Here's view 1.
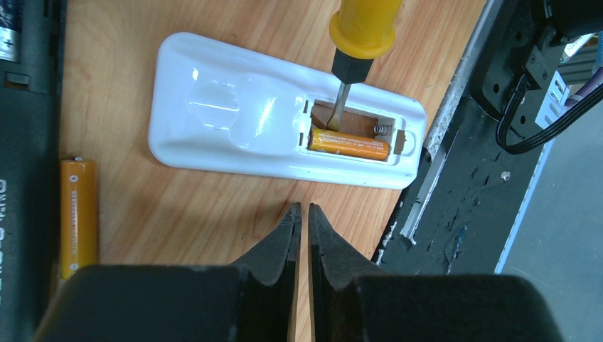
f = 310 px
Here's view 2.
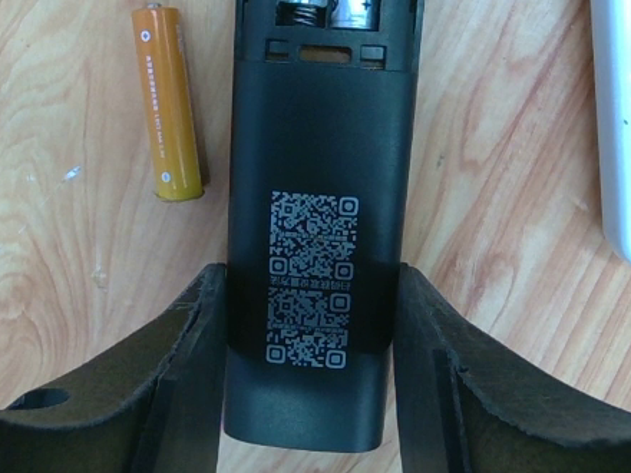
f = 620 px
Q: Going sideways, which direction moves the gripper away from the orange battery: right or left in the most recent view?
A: right
